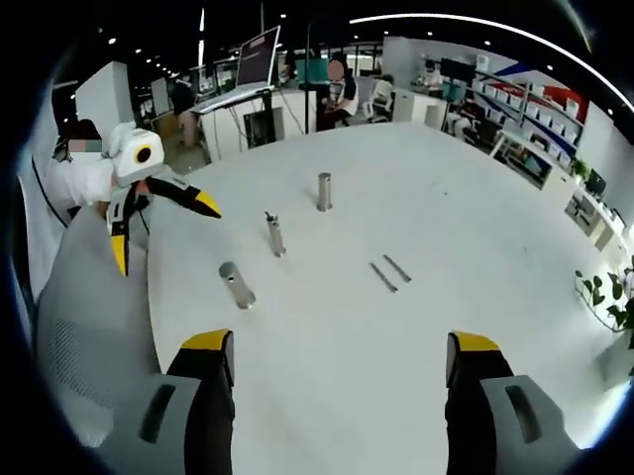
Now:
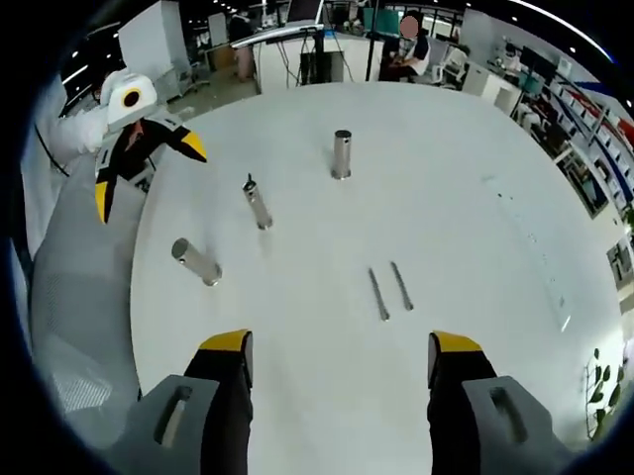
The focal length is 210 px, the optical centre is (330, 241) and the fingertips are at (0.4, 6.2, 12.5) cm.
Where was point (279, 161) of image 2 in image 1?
[273, 207]
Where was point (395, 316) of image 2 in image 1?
[400, 288]
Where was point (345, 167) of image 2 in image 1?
[327, 201]
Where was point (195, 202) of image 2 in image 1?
[207, 250]
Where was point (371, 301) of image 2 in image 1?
[380, 283]
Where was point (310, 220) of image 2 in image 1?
[314, 242]
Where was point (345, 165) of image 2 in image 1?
[327, 200]
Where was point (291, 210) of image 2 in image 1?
[296, 240]
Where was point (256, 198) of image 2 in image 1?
[278, 228]
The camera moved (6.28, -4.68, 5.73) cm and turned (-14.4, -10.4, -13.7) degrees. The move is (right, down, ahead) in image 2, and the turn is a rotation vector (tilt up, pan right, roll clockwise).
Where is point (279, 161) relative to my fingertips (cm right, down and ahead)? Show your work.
In image 1: (273, 207)
Lens distortion: small
Corrected for the turn = (273, 207) rotated by (14.4, 10.4, 13.7) degrees = (326, 143)
Parallax in x = 326 − 279 = 47 px
Pixels from centre = 326 − 330 = -4 px
Depth = (focal length × move right − pixels from centre × move ahead) / parallax = (210 × 6.28 − (-4) × 5.73) / 47 = (1318.8 − (-22.92)) / 47 = 1341.72 / 47 = 28.5 cm
Right of the camera ≈ -7.3 cm
Down from the camera ≈ -11.7 cm
From the fingertips = (right, down, depth) − fingertips = (-7.3, -11.7, 28.5) − (0.4, 6.2, 12.5) = (-7.7, -17.9, 16.0) cm
Between the fingers? no
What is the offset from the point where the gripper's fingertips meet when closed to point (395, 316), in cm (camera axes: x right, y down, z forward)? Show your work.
In image 1: (400, 288)
Lens distortion: small
Corrected for the turn = (400, 288) rotated by (14.4, 10.4, 13.7) degrees = (434, 257)
Parallax in y = 257 − 316 = -59 px
Pixels from centre = 257 − 241 = 16 px
Depth = (focal length × move down − pixels from centre × move ahead) / parallax = (210 × (-4.68) − 16 × 5.73) / (-59) = (-982.8 − 91.68) / (-59) = -1074.48 / (-59) = 18.2 cm
Right of the camera ≈ 6.1 cm
Down from the camera ≈ 7.0 cm
From the fingertips = (right, down, depth) − fingertips = (6.1, 7.0, 18.2) − (0.4, 6.2, 12.5) = (5.7, 0.8, 5.7) cm
Between the fingers? no
